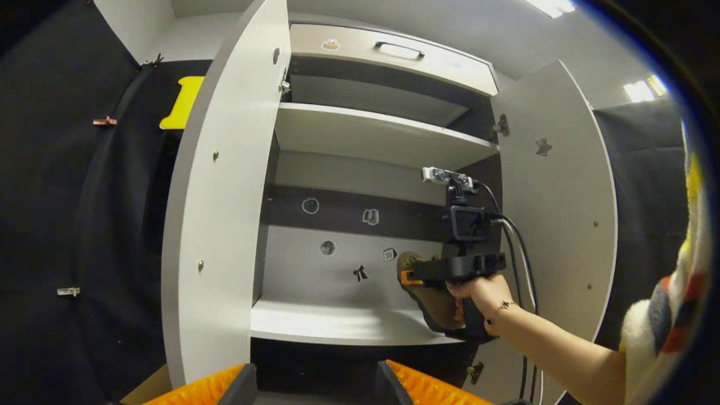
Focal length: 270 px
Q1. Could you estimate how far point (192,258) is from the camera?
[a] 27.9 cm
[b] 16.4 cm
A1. b

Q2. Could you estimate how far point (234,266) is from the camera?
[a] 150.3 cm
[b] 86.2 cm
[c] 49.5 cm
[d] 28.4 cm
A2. d

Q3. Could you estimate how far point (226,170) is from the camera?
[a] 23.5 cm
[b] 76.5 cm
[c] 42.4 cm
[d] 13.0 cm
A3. a

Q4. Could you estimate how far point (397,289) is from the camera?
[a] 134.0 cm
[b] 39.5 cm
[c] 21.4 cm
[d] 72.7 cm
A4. d

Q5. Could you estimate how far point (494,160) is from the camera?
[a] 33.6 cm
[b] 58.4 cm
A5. b

